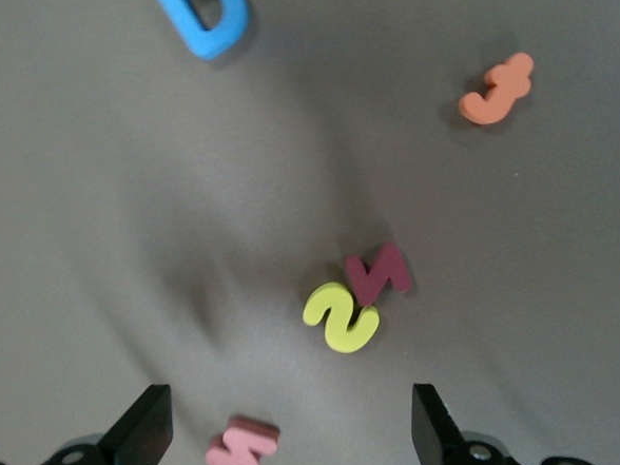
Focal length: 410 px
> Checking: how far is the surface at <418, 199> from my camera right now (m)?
0.176 meters
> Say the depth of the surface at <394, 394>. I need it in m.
0.189 meters
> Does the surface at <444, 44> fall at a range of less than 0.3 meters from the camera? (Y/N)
Y
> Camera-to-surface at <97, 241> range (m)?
0.182 meters
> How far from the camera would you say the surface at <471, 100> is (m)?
0.164 meters
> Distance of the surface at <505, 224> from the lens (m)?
0.176 meters
